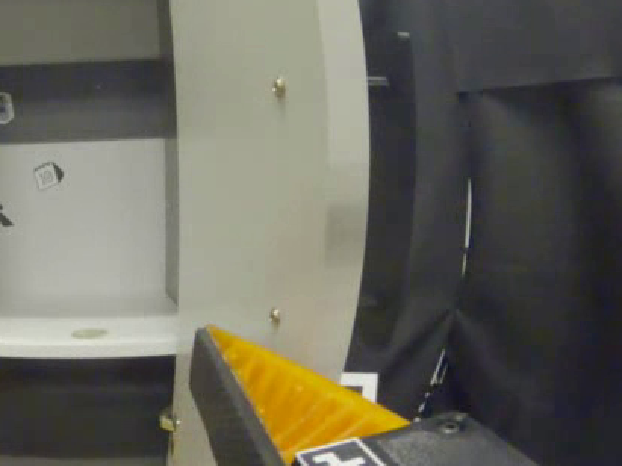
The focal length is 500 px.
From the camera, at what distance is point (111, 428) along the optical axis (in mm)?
544

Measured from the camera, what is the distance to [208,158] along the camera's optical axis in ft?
0.940

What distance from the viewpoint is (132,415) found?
56.4 cm

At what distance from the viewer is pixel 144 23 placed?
0.550 metres

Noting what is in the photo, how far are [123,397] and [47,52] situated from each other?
52.8 cm

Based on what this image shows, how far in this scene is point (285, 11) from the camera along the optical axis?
152 mm

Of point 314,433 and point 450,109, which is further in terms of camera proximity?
point 450,109

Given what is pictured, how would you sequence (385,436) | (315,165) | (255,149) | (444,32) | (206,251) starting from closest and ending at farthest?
(385,436), (315,165), (255,149), (206,251), (444,32)

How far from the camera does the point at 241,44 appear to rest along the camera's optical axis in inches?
7.84

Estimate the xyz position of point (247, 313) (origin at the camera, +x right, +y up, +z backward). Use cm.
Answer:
(-2.8, -4.3, -23.0)

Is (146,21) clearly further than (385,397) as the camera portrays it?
No

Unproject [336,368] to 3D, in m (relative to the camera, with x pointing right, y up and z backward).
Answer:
(0.013, -0.052, -0.164)

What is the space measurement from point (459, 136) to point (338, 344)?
1.038 meters

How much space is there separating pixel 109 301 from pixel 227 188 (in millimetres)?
436

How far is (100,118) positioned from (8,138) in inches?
5.21

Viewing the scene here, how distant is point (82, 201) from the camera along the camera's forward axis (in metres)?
0.599

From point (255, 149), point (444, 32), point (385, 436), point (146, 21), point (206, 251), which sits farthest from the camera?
point (444, 32)

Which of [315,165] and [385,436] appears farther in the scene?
[315,165]

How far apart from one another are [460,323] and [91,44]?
1.125m

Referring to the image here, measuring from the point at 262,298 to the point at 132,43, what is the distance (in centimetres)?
50.6

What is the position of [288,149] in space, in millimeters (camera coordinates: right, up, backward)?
(-8, 33, -170)

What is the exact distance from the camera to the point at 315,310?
15.8 cm

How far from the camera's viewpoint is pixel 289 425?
113 mm
